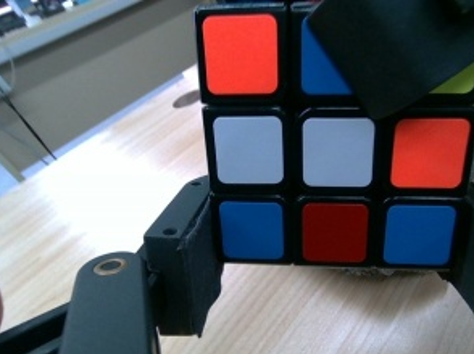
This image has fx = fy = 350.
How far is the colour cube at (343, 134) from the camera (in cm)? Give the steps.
Actual size ≈ 5.9 cm
Edges: (205, 129), (473, 140)
Apparent size = sqrt((473 - 205)^2 + (140 - 129)^2) = 268 px
Distance = focal length * actual size / apparent size = 350 * 5.9 / 268 = 7.7 cm
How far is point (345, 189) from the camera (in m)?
0.081
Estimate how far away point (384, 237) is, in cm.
8.3
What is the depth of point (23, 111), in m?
1.296
